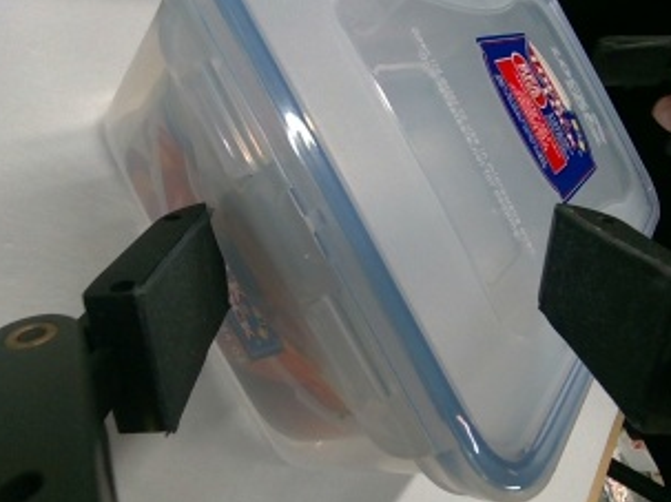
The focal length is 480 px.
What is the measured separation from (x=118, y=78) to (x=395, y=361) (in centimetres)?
11.6

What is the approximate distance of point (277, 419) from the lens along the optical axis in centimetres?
12.7

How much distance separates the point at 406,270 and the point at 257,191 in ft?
0.100

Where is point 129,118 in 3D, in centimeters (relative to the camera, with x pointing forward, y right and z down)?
(12.0, -5.1, -3.3)

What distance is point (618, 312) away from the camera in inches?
3.07

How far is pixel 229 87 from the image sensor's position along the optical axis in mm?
84

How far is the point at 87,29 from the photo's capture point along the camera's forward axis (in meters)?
0.139

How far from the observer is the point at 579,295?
8.8 cm

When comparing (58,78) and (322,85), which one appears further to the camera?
(58,78)

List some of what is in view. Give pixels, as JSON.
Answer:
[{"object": "clear container", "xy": [382, 204]}]

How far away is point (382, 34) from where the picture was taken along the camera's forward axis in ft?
0.337

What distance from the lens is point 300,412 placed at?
118 millimetres

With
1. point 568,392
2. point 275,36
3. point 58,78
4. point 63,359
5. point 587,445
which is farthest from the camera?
point 587,445

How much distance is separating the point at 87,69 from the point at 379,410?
0.394 ft

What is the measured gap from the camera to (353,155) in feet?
0.280

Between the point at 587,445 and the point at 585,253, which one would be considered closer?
the point at 585,253

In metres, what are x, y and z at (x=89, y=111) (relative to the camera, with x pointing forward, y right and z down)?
(0.131, -0.066, -0.038)
